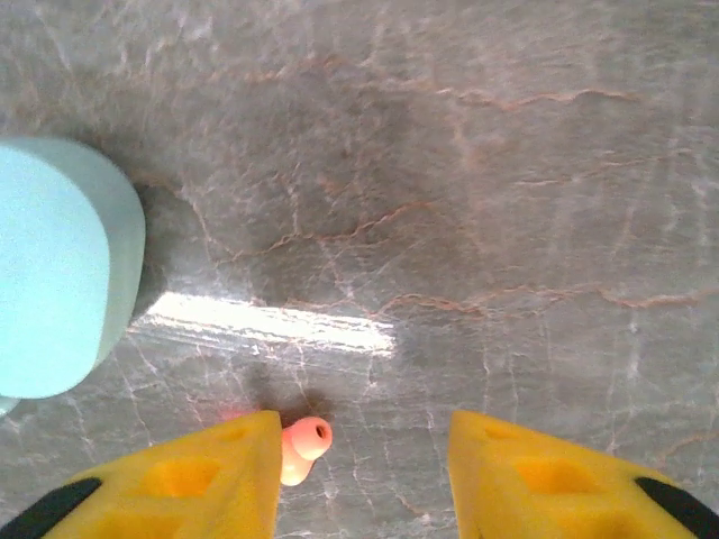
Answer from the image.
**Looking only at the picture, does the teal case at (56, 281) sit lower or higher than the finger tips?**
higher

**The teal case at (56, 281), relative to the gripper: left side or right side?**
left

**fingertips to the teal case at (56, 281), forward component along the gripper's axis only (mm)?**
about 12 mm

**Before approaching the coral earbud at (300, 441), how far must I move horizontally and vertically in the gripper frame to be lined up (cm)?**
1.9 cm to the left, 2.8 cm down

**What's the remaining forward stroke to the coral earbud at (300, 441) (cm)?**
about 2.2 cm

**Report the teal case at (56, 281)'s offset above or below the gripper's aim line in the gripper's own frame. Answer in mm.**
30 mm up

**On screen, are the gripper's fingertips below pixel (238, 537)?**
no

